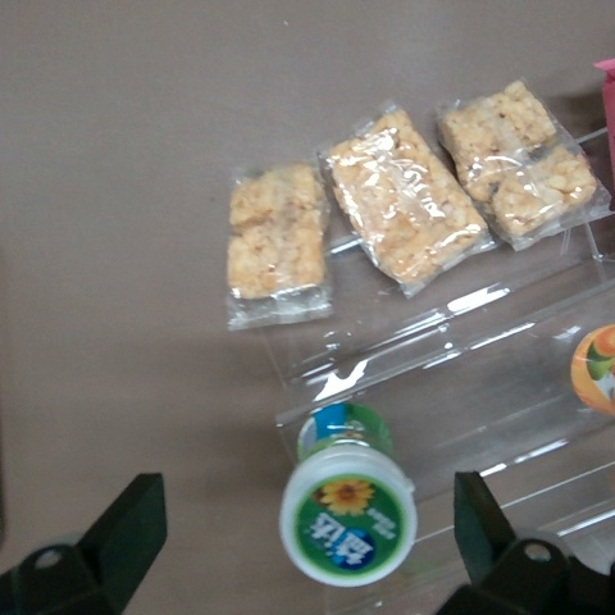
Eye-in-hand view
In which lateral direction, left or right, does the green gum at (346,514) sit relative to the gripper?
right

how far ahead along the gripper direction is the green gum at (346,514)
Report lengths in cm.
4

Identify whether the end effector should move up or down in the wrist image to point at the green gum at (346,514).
down

